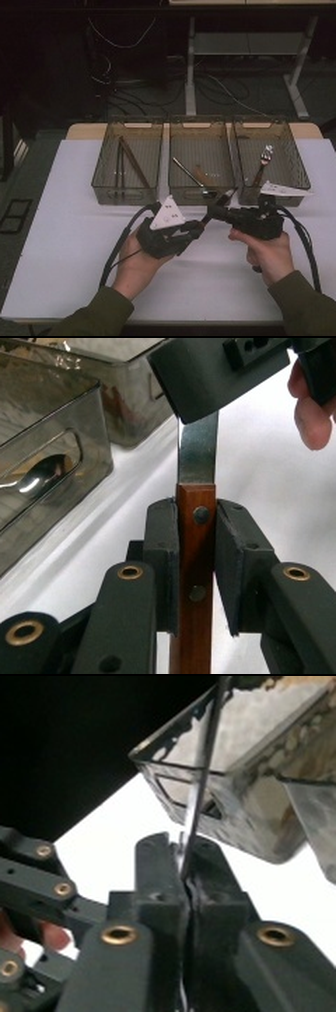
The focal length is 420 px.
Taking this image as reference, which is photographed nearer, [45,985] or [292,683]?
[45,985]

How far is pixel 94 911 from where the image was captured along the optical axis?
148 mm

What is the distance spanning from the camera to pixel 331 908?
241mm

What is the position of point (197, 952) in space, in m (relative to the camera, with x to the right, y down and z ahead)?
(0.005, 0.020, 0.078)

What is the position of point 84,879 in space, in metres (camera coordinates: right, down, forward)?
(-0.082, 0.034, 0.407)

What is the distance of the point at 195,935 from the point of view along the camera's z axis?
0.256 ft

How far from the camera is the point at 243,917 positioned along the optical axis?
0.250ft

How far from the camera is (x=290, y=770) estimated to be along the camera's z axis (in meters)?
0.238

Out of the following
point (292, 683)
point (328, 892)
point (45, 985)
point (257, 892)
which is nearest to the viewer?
point (45, 985)

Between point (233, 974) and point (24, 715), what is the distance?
713 mm

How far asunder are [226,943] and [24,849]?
0.381ft

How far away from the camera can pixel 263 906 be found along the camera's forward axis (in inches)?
10.52

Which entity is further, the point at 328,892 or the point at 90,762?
the point at 90,762

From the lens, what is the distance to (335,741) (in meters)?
0.243

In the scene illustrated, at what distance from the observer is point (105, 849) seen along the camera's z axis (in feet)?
1.417

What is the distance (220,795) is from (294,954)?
217mm

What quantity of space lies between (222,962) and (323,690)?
1.451 feet

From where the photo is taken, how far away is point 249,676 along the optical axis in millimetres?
414

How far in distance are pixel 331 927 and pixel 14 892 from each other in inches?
6.45

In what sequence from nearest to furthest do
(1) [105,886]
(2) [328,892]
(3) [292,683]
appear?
(2) [328,892]
(1) [105,886]
(3) [292,683]

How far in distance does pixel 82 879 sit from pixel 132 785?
6.36 inches

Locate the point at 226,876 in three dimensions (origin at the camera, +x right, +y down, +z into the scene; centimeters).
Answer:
(1.1, 0.7, 8.6)

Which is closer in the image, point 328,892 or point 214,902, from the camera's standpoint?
point 214,902
